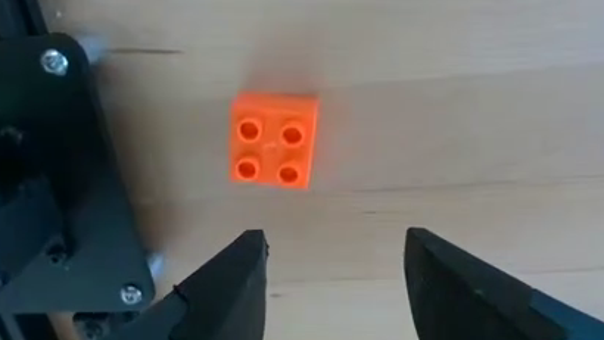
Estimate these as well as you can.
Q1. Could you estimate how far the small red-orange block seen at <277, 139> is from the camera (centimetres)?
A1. 18 centimetres

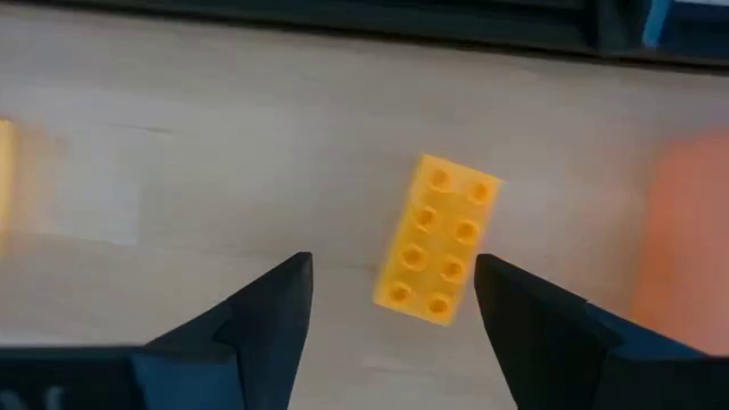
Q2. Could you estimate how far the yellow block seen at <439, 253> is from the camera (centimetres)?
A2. 15 centimetres

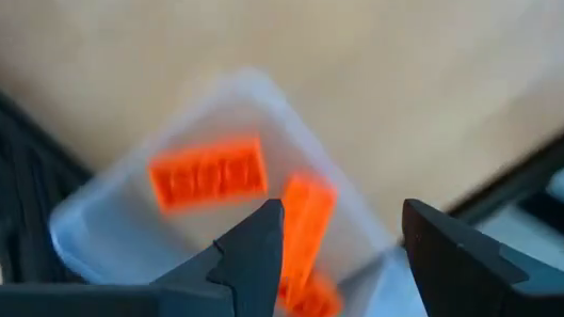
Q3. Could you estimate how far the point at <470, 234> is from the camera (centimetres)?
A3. 8 centimetres

